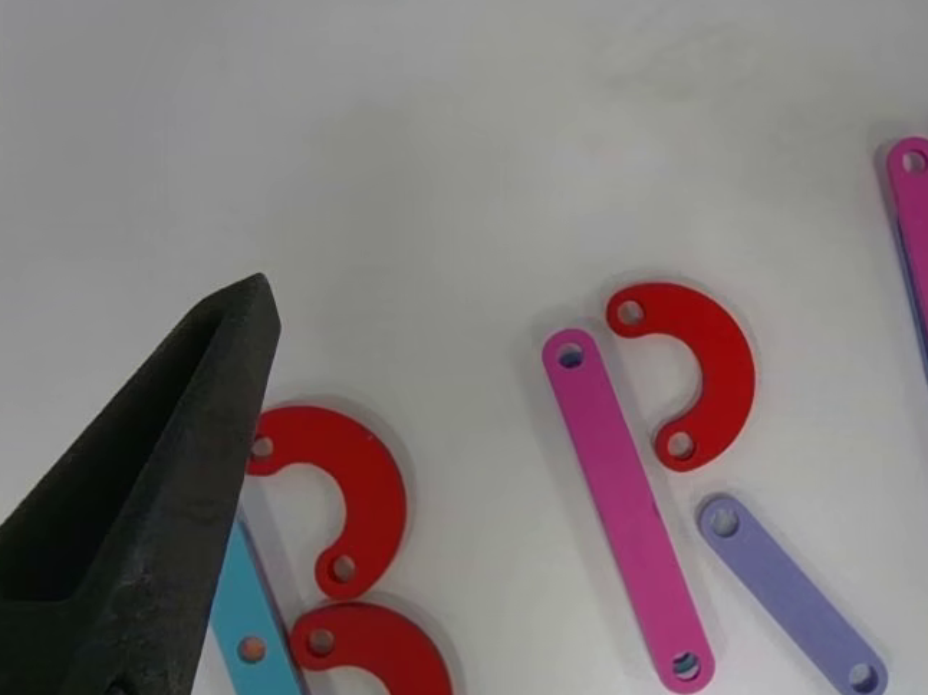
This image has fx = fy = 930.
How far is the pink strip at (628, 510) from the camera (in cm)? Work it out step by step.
Real size ~ 13.1 cm
Endpoints: (562, 330), (695, 692)
Size in pixels = sqrt((695 - 562)**2 + (692 - 330)**2) = 386 px
Distance = focal length * real size / size in pixels = 930 * 13.1 / 386 = 31.6 cm
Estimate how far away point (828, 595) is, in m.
0.326
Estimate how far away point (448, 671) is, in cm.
31.9
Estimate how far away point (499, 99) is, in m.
0.347
